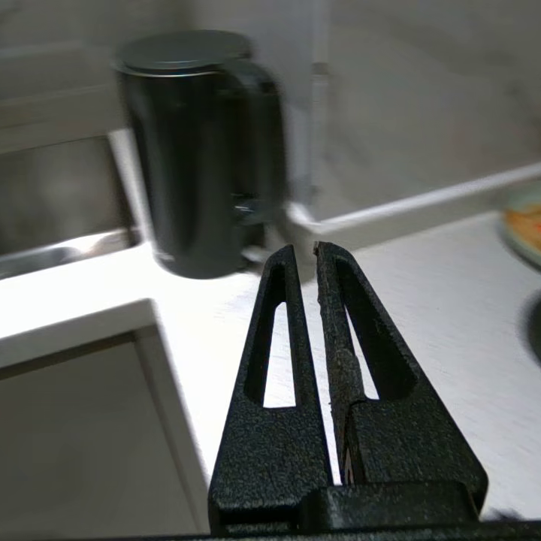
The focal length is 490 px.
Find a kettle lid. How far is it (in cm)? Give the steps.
Pixel: (191, 49)
Opposite edges: (118, 59), (250, 44)
Size in pixels = √((250 − 118)² + (59 − 44)²) = 133 px
Actual size ≈ 12.2 cm
Distance = focal length × actual size / size in pixels = 490 × 12.2 / 133 = 44.9 cm
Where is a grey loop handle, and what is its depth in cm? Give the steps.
Pixel: (254, 209)
Opposite edges: (247, 59), (264, 222)
Size in pixels = √((264 − 247)² + (222 − 59)²) = 164 px
Actual size ≈ 15.0 cm
Distance = focal length × actual size / size in pixels = 490 × 15.0 / 164 = 44.8 cm
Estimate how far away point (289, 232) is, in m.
0.574
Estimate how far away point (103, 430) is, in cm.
65.4
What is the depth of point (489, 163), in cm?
63.6
